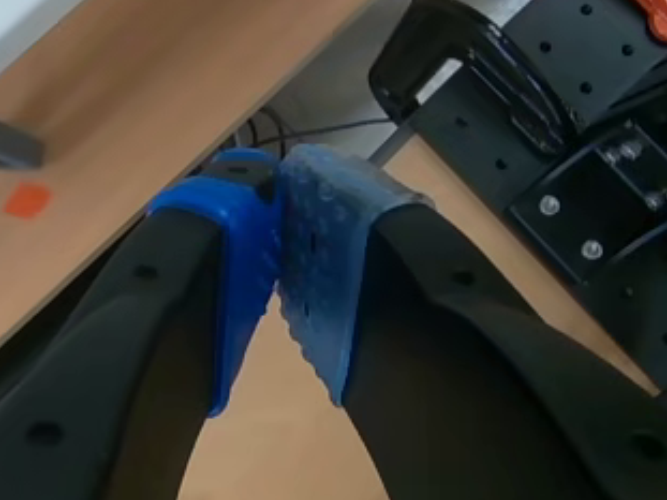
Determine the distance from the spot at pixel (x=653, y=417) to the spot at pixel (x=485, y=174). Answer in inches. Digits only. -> 15.2
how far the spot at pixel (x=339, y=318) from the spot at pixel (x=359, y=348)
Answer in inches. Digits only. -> 0.2
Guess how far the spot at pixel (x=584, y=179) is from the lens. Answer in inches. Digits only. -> 17.8
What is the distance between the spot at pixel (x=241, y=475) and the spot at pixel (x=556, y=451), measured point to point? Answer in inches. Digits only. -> 15.9
